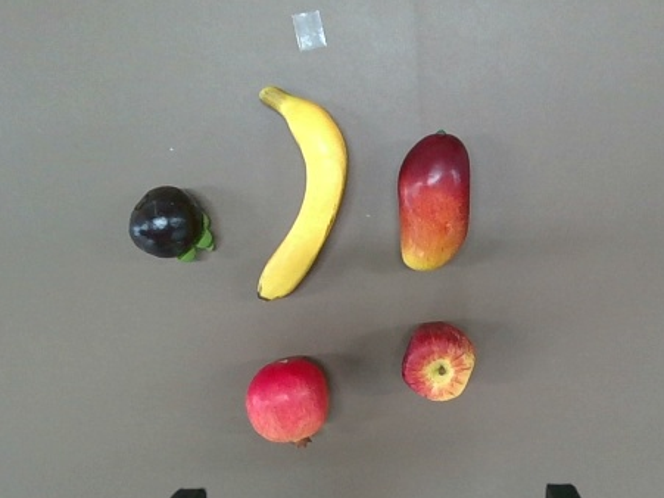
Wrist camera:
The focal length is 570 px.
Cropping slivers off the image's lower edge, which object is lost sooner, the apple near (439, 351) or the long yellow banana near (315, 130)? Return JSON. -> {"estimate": "the apple"}
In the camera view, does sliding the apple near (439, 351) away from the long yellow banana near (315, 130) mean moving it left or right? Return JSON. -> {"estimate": "right"}
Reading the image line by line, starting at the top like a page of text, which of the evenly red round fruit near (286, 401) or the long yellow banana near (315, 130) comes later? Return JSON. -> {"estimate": "the evenly red round fruit"}
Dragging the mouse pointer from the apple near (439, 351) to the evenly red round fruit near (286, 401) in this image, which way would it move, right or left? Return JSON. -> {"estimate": "left"}
